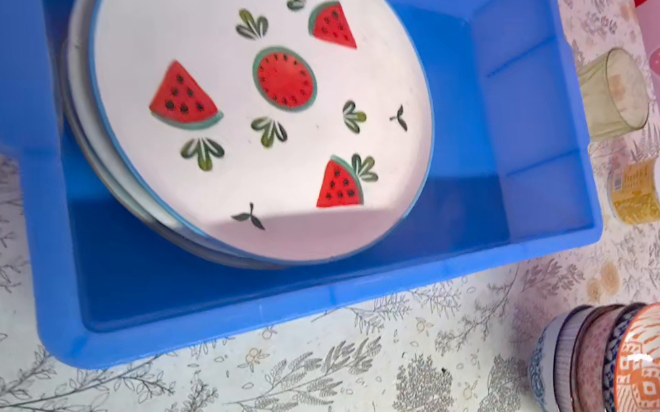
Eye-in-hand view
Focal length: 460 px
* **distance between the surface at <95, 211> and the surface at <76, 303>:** 106 millimeters
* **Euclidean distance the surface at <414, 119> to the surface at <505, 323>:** 204 millimeters
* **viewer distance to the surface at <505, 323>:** 403 millimeters
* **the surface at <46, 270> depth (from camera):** 188 millimeters
